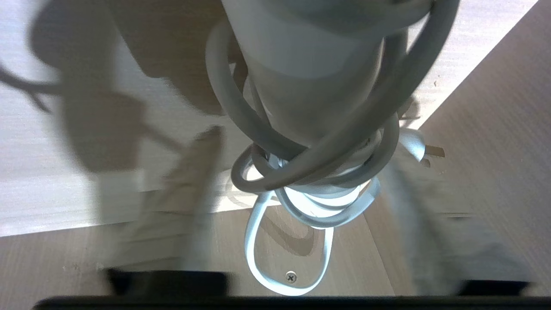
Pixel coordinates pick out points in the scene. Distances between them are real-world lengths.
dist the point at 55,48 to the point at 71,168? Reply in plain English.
The straight-line distance between the point at 55,48 and the point at 71,168 is 0.068 metres.

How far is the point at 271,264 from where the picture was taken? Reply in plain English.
The point at 271,264 lies at roughly 0.191 metres from the camera.

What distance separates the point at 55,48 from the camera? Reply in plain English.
The camera is separated from the point at 55,48 by 0.081 metres.

